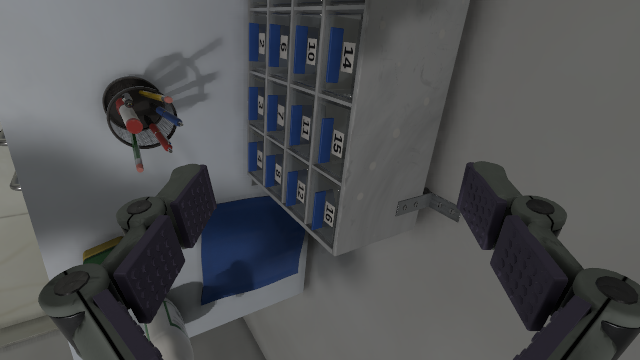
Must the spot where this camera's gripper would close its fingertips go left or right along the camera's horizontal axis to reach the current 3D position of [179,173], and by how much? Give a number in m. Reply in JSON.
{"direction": "left", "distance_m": 0.062}

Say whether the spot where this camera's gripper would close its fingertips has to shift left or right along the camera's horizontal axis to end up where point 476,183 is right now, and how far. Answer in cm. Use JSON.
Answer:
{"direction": "right", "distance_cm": 5.3}

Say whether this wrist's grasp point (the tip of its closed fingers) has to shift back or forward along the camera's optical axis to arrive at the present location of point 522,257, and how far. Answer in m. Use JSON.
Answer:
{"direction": "back", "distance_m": 0.046}

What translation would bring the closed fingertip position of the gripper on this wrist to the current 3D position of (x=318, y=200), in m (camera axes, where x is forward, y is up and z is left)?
(0.283, -0.025, 0.008)

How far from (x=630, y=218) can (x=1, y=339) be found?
189.8cm

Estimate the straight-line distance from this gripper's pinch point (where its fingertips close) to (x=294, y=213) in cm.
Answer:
37.9

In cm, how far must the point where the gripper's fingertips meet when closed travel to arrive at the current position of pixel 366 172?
26.7

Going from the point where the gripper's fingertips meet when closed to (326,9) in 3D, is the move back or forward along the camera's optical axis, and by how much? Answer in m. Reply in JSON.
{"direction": "forward", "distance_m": 0.229}

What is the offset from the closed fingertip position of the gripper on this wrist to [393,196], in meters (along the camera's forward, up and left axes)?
(0.312, -0.021, -0.097)

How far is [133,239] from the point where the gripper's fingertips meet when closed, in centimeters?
7.7

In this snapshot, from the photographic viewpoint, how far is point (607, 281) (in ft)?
0.253

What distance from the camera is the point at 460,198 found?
5.37 inches

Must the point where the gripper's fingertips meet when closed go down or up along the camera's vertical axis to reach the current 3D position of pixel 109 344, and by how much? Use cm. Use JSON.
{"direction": "down", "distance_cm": 3.4}

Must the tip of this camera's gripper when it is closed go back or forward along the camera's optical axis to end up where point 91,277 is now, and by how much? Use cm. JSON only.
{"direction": "back", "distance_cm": 5.6}

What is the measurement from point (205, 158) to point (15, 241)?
1158mm

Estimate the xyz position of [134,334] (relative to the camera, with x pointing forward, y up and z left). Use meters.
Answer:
(0.071, -0.034, 0.041)

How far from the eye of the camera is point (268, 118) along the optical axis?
1.638 feet

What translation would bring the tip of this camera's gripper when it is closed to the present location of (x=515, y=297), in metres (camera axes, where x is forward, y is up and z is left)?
(-0.044, -0.033, -0.052)

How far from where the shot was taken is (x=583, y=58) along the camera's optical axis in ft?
1.067

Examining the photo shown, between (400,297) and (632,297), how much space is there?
564 millimetres
